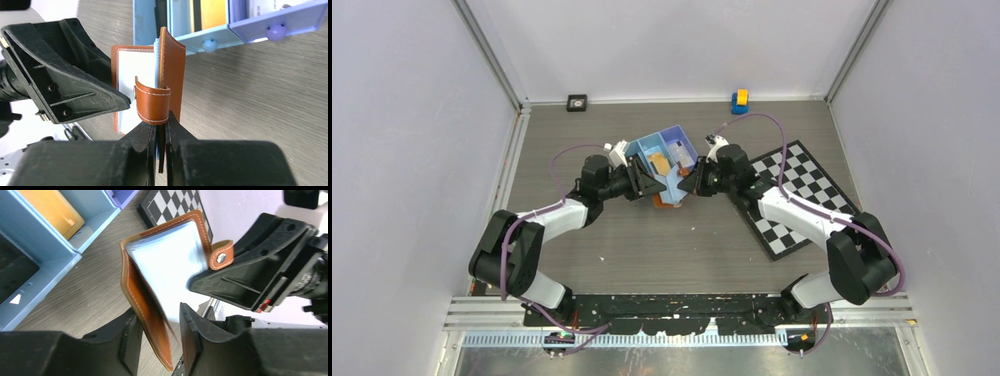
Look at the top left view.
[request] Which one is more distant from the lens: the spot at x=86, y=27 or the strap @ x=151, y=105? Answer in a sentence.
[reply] In this photo, of the spot at x=86, y=27 and the strap @ x=151, y=105, the more distant one is the spot at x=86, y=27.
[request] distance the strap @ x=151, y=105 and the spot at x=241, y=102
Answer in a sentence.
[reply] The straight-line distance between the strap @ x=151, y=105 and the spot at x=241, y=102 is 17.8 cm.
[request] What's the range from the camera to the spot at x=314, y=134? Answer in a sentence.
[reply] The distance between the lens and the spot at x=314, y=134 is 18.6 cm.
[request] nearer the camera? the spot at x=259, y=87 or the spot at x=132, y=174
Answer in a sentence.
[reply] Of the spot at x=259, y=87 and the spot at x=132, y=174, the shallower in depth is the spot at x=132, y=174.
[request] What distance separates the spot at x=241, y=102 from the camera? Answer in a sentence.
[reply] The depth at the spot at x=241, y=102 is 23.3 cm.
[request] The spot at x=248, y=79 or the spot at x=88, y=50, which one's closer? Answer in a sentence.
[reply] In the depth comparison of the spot at x=88, y=50 and the spot at x=248, y=79, the closer one is the spot at x=88, y=50.
